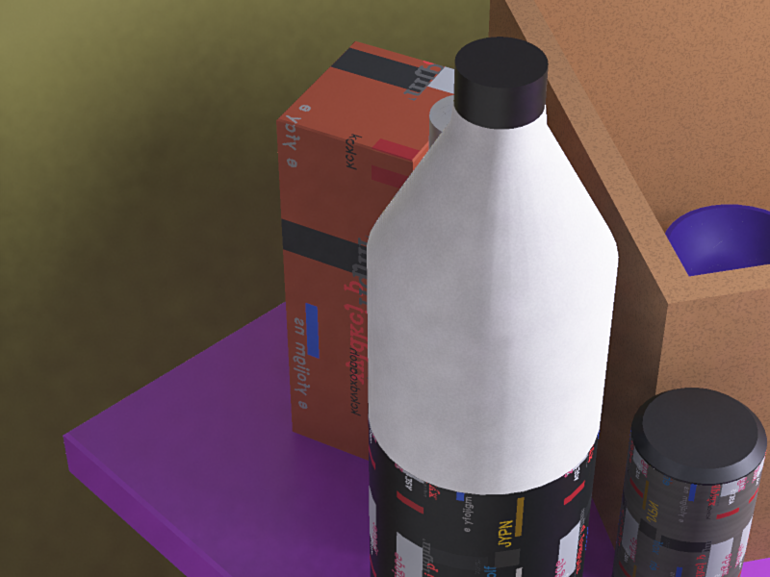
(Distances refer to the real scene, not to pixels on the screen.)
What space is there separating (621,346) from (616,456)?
6.0 cm

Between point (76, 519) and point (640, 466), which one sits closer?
point (640, 466)

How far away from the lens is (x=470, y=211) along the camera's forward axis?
56.1 cm

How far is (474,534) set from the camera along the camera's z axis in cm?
63.3

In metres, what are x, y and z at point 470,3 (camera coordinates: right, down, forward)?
(0.061, -0.203, 1.221)

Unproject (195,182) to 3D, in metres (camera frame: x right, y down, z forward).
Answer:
(-0.122, -0.069, 1.107)

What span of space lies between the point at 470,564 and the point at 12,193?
0.46 m

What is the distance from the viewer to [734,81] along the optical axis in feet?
3.05

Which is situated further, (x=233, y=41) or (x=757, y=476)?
(x=233, y=41)

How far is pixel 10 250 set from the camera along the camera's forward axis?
102.0 centimetres

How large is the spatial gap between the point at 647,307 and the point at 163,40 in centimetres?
43.2

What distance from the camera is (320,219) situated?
75.9 centimetres

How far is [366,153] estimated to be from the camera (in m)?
0.72

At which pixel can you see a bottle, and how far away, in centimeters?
(487, 339), 57.0 centimeters

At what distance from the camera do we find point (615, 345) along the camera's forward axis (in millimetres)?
752

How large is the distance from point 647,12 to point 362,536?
12.14 inches

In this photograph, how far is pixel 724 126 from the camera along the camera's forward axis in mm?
949

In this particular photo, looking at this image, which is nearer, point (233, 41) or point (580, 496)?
point (580, 496)
